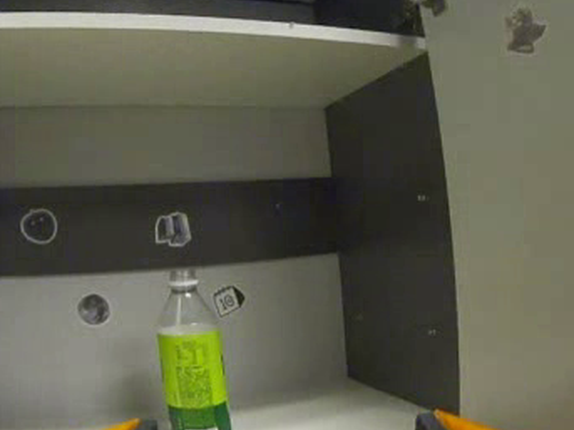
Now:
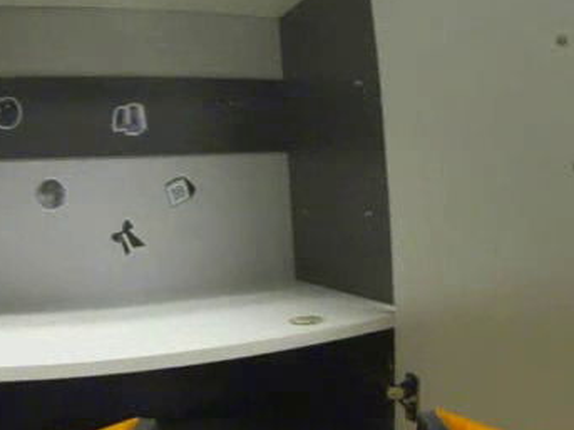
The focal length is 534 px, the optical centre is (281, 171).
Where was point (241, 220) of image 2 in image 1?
[293, 326]
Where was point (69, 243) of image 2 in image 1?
[116, 358]
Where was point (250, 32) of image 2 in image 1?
[295, 128]
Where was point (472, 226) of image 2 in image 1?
[549, 367]
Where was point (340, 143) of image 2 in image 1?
[401, 255]
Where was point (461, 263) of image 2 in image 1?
[534, 400]
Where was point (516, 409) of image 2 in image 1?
out of view
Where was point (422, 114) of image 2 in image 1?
[497, 245]
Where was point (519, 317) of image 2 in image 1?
out of view
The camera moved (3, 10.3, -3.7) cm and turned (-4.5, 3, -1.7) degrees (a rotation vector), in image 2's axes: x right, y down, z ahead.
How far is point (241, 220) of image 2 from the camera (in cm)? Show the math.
Match in image 1: (293, 326)
Lens distortion: too large to triangulate
Depth: about 74.3 cm
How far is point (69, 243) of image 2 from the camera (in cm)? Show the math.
Match in image 1: (116, 358)
Lens distortion: too large to triangulate
Depth: about 64.2 cm
